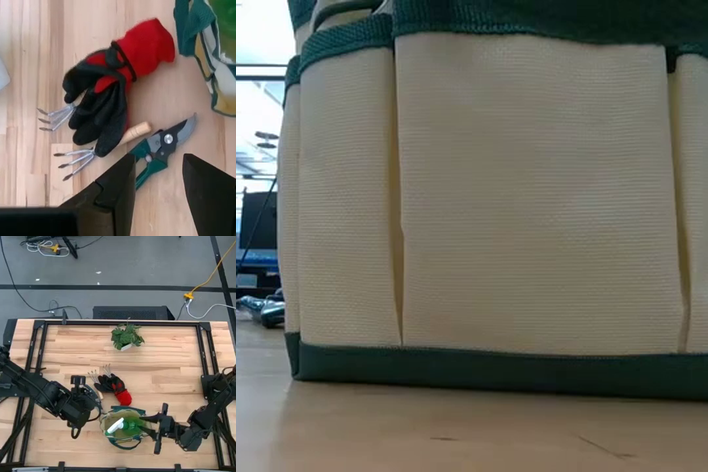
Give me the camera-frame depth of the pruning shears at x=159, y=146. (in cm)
31.3 cm

